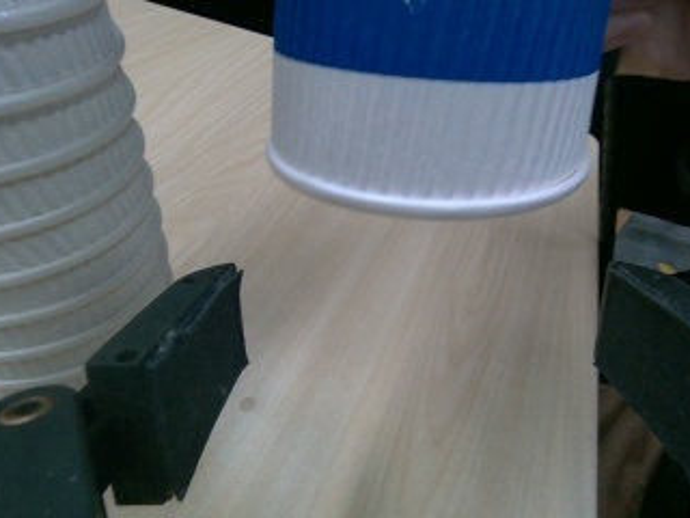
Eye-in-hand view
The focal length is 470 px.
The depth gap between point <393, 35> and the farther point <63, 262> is 5.1 centimetres.
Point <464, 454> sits 19.7 centimetres from the camera.
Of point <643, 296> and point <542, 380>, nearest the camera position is point <643, 296>.
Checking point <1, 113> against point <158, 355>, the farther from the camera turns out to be point <1, 113>.
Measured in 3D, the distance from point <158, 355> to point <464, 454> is 16.6 centimetres.
